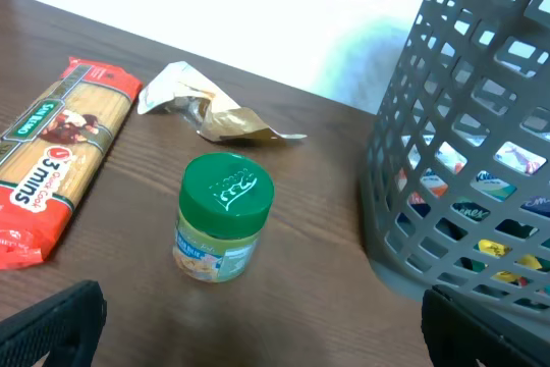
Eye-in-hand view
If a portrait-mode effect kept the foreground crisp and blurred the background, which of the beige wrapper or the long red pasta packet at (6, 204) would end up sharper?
The long red pasta packet
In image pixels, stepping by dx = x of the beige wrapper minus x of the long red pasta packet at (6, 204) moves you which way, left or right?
Right
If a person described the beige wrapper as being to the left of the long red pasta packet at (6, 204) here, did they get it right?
No
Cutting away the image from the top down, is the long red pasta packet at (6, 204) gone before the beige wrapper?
No
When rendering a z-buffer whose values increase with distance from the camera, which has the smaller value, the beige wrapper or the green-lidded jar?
The green-lidded jar
